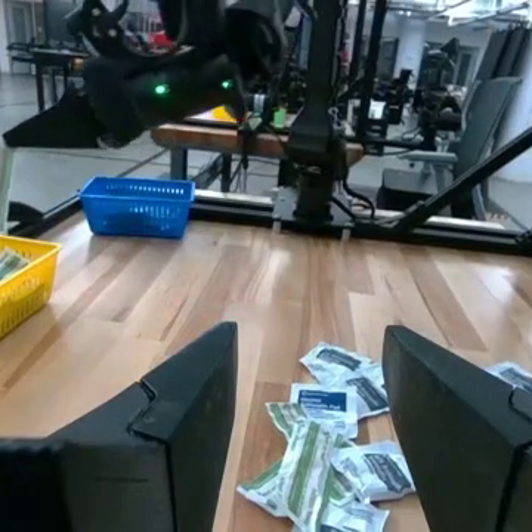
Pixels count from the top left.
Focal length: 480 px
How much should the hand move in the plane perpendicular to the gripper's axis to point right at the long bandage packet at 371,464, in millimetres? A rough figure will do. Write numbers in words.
right fifty-three millimetres and down one hundred seventy-two millimetres
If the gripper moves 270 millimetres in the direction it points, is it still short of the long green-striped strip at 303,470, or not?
no
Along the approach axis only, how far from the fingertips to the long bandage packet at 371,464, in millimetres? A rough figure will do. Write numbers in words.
one hundred fifty-seven millimetres
